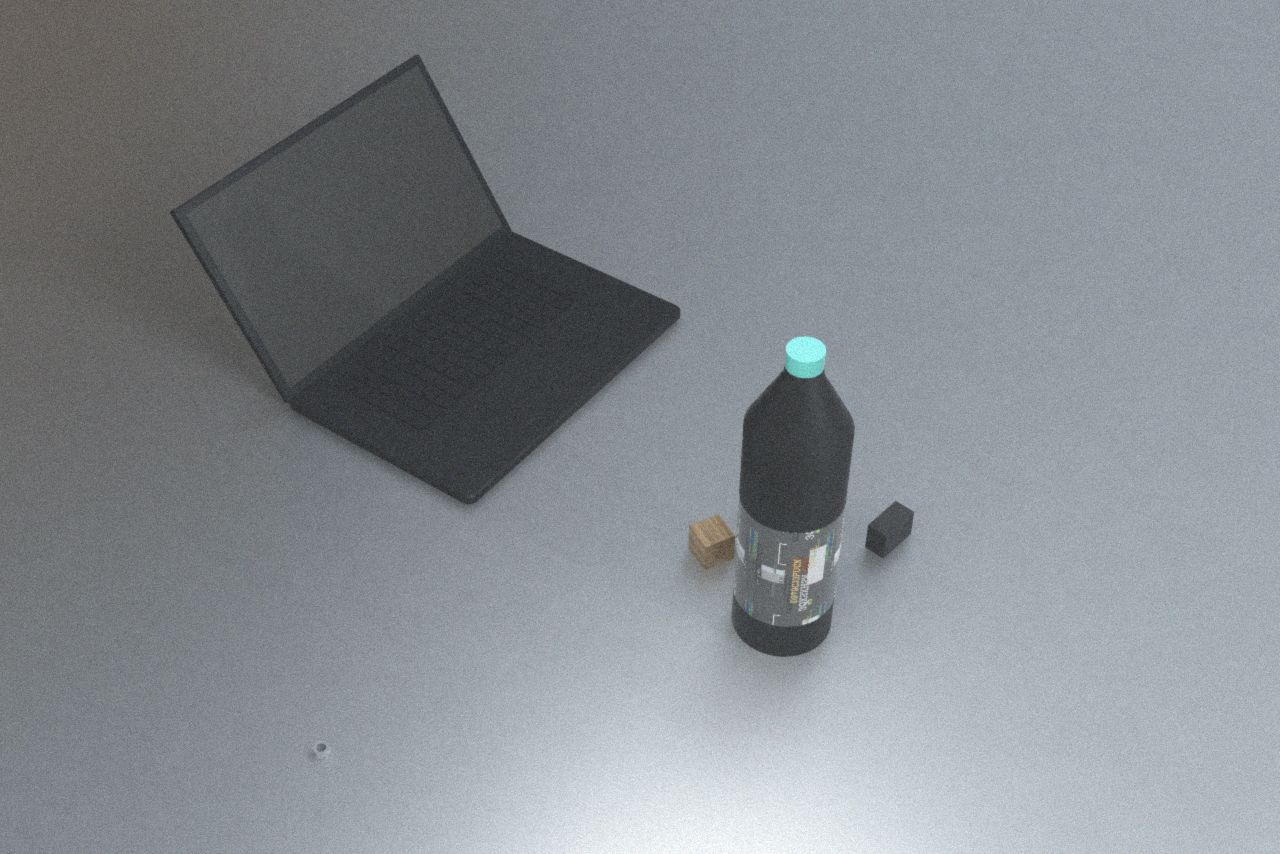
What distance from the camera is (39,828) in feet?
4.415

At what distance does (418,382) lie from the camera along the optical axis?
171.5cm

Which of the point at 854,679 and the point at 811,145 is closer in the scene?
the point at 854,679

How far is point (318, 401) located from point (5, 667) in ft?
1.303

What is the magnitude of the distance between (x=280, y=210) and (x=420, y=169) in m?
0.184

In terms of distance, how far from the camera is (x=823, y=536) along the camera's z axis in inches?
54.41

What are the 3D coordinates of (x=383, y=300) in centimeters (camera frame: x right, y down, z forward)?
(-26.7, -13.2, 178.0)

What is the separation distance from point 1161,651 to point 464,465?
657mm

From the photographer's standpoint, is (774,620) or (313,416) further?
(313,416)

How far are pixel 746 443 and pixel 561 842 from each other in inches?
13.57

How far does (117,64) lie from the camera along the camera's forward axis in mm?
2180

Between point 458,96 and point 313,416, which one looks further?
point 458,96

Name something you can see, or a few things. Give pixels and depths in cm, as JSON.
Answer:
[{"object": "nut", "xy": [319, 746], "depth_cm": 140.1}]

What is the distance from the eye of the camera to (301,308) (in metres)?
1.711

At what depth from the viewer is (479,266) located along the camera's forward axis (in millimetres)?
1856

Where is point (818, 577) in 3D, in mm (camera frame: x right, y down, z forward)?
(148, 125, 1415)

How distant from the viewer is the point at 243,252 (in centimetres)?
166.9

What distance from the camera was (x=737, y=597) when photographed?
4.809 feet
